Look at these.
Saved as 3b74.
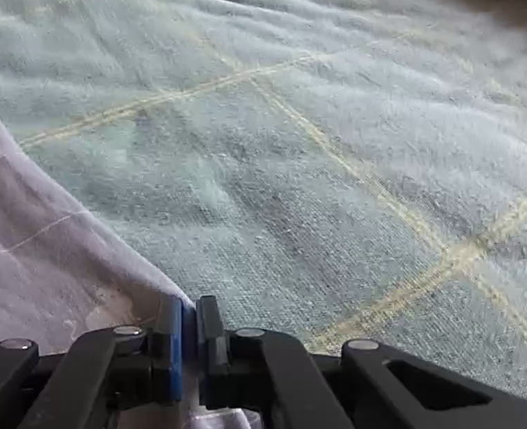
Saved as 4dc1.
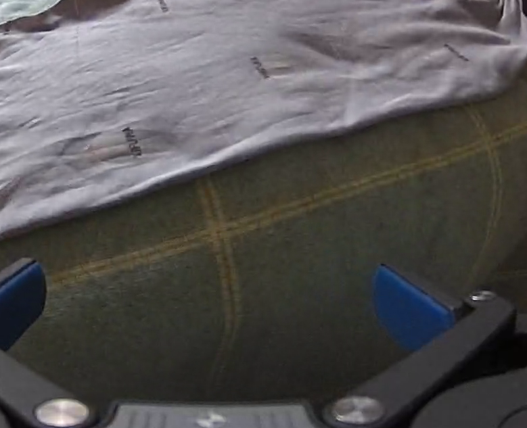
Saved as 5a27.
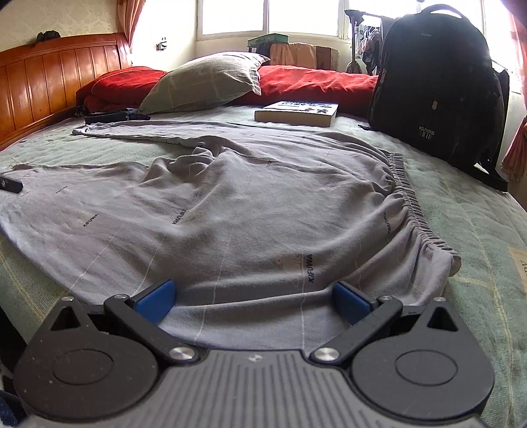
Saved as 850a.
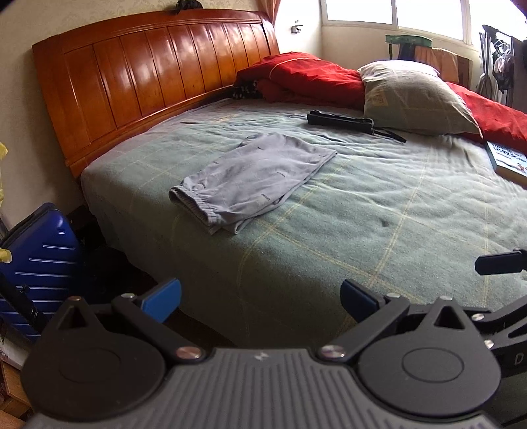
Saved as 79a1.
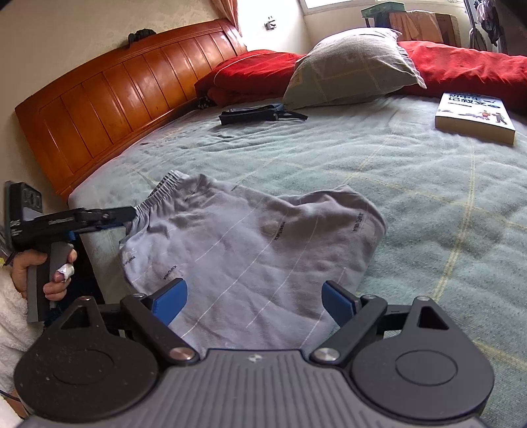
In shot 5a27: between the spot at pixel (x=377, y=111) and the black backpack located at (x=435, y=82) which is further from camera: the spot at pixel (x=377, y=111)
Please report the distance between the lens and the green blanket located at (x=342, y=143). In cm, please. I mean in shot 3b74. 25.4 centimeters
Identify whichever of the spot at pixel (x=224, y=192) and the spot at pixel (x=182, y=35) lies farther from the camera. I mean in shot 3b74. the spot at pixel (x=182, y=35)
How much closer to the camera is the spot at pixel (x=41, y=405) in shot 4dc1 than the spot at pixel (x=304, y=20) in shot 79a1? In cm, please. 179.5 centimeters
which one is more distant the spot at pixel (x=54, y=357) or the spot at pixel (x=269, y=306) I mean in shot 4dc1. the spot at pixel (x=269, y=306)
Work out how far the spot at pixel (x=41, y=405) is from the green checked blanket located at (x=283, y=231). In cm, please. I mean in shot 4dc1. 16.2 centimeters
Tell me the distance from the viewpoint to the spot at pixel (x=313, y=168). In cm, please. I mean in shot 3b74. 23.8 centimeters
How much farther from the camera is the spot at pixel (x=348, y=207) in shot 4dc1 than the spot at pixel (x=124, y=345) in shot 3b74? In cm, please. 13.2 centimeters
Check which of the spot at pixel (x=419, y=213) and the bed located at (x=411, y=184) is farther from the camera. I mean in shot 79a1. the bed located at (x=411, y=184)
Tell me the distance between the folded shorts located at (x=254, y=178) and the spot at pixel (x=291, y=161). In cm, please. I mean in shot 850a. 9.7 centimeters
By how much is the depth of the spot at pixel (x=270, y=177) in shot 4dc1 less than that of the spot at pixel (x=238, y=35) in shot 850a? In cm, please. 89.0 centimeters
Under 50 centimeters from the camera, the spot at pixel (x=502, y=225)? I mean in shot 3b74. yes
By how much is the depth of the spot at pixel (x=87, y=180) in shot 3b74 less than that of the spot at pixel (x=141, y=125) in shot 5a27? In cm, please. 33.0 centimeters
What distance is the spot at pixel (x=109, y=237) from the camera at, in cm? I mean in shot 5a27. 16.7 centimeters
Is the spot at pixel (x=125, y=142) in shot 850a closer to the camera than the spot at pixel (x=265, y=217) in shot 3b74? no
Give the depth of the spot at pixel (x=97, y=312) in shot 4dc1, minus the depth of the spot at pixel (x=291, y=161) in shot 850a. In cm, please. -28.4 centimeters
